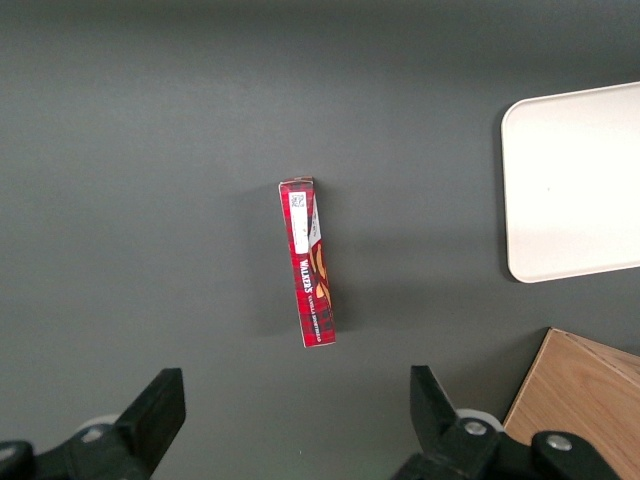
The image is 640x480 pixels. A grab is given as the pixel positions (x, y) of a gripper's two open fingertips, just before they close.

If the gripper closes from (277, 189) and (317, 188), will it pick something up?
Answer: No

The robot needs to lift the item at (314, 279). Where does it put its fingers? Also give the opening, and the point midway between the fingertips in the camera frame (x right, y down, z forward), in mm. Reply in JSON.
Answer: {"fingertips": [[286, 266], [323, 261]], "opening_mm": 48, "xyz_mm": [-23, 24, 496]}

